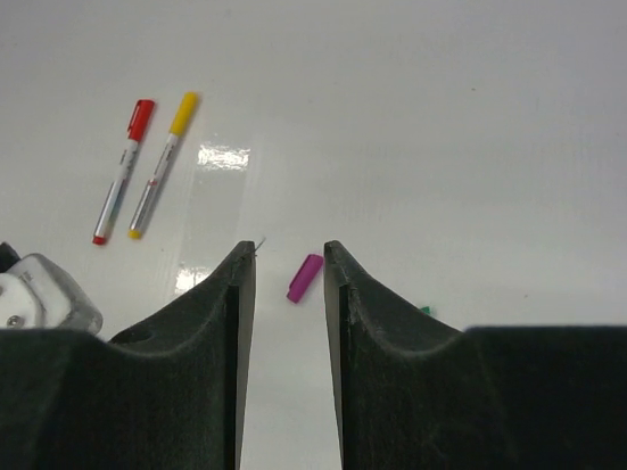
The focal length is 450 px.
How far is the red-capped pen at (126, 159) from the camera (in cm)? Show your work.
Actual size ≈ 14.0 cm
Edges: (97, 243), (147, 99)
Size in pixels = √((147 − 97)² + (243 − 99)²) = 152 px
Distance from the camera = focal length × actual size ÷ size in pixels = 450 × 14.0 ÷ 152 = 41.4 cm
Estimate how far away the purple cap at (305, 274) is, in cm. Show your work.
Actual size ≈ 4.1 cm
Edges: (290, 300), (318, 255)
Size in pixels = √((318 − 290)² + (300 − 255)²) = 53 px
Distance from the camera = focal length × actual size ÷ size in pixels = 450 × 4.1 ÷ 53 = 34.8 cm
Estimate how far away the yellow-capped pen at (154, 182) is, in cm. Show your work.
Actual size ≈ 14.2 cm
Edges: (132, 237), (193, 92)
Size in pixels = √((193 − 132)² + (237 − 92)²) = 157 px
Distance from the camera = focal length × actual size ÷ size in pixels = 450 × 14.2 ÷ 157 = 40.7 cm
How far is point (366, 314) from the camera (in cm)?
8.5
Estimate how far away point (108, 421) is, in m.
0.040
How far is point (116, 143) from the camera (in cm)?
42.4
